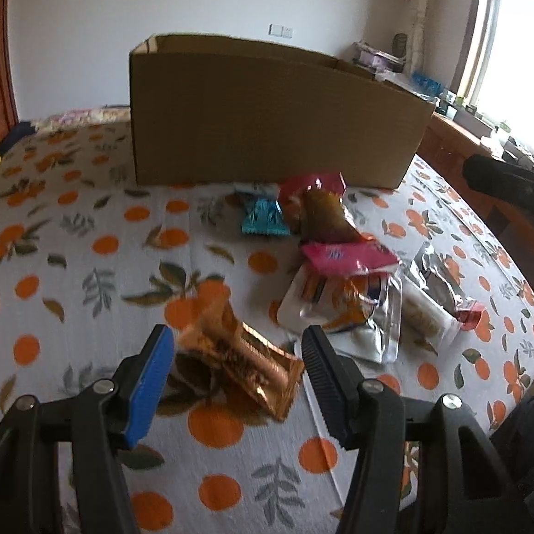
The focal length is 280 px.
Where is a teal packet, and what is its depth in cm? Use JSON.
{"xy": [262, 218], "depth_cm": 20.6}
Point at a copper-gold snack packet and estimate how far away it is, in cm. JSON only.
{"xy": [241, 359], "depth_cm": 12.7}
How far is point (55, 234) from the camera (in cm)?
18.7
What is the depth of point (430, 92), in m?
1.310
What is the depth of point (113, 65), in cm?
141.4
